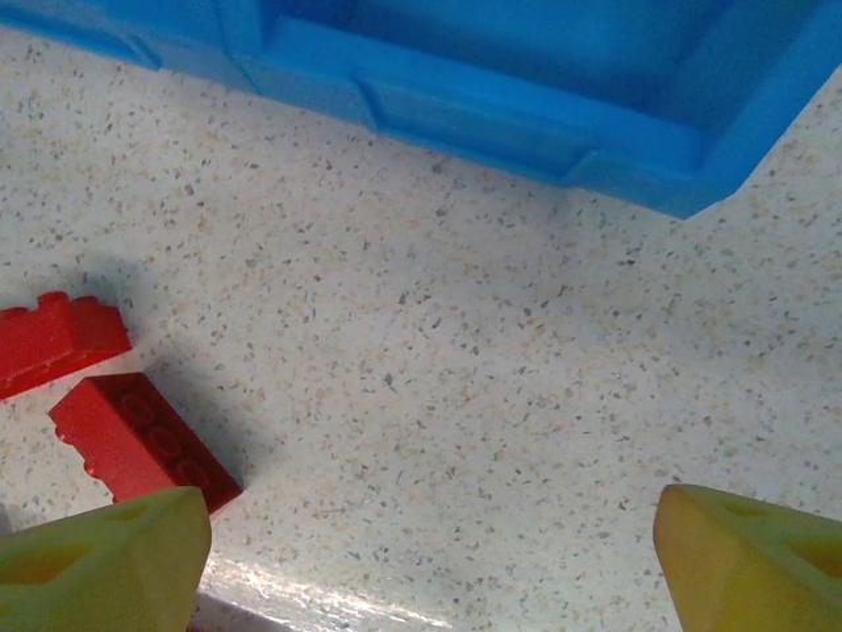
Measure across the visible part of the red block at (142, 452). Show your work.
Physical span ≈ 3.4 cm
Endpoints: (106, 484), (181, 420)
Apparent span = √((181 - 106)² + (484 - 420)²) = 99 px
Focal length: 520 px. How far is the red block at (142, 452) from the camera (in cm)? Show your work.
Depth = focal length × physical span / apparent span = 520 × 3.4 / 99 = 17.9 cm
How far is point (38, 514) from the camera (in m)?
0.205
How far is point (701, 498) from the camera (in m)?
0.081
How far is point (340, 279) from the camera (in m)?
0.202
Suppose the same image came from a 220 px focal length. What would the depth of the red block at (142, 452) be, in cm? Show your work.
Depth = focal length × physical span / apparent span = 220 × 3.4 / 99 = 7.6 cm
